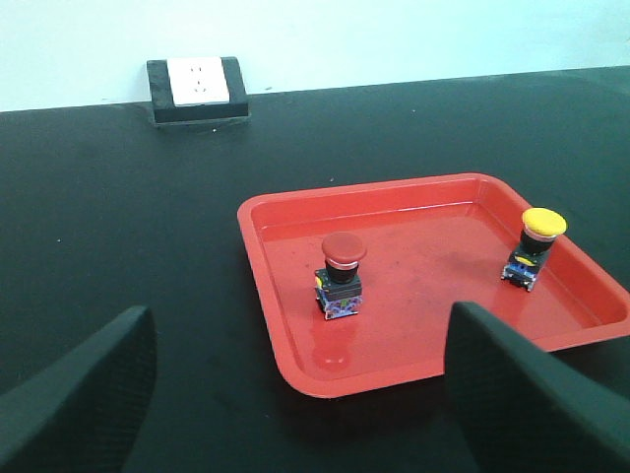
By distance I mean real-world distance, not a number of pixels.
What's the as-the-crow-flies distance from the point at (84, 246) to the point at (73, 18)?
394 mm
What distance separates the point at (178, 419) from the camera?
360 mm
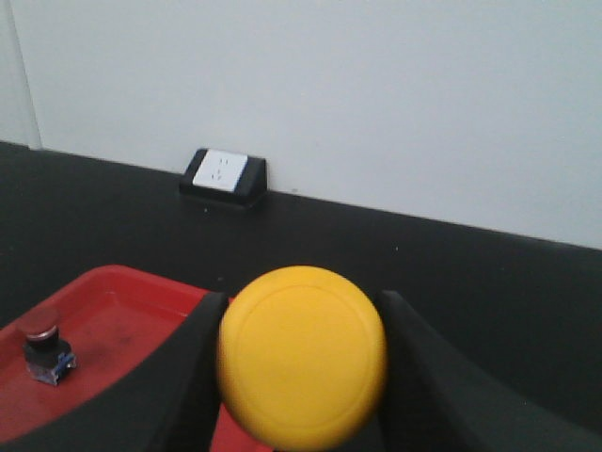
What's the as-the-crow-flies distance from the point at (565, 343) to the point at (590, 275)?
184 mm
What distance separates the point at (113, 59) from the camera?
930 mm
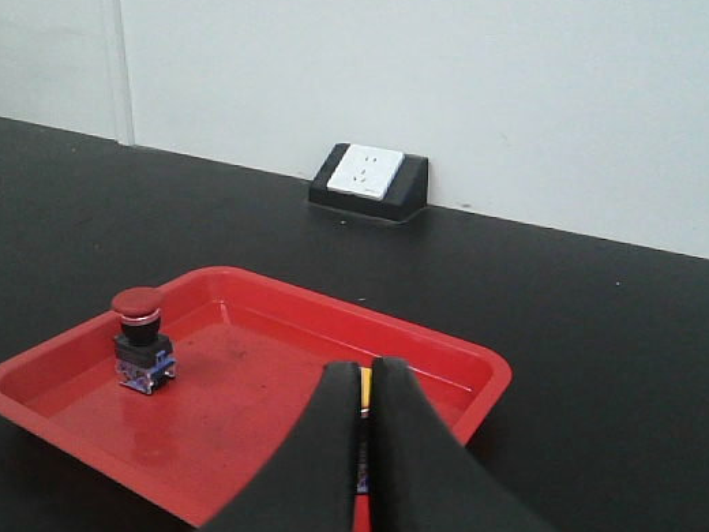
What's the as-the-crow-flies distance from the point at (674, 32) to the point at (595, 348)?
377 mm
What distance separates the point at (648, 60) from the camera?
758 mm
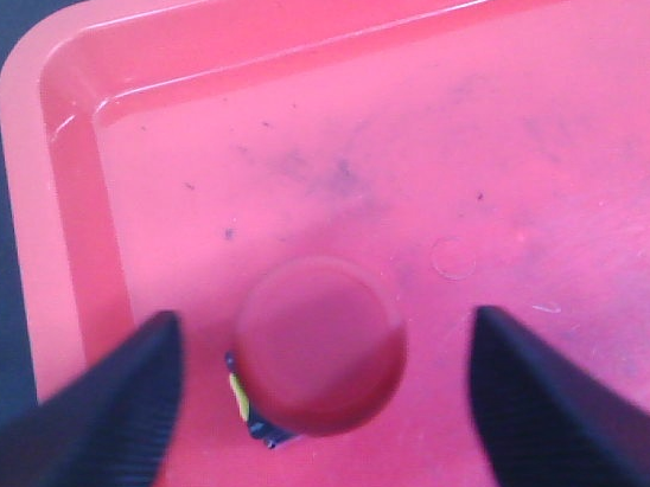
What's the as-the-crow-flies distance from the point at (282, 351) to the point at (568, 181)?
155 mm
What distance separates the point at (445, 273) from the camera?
219 mm
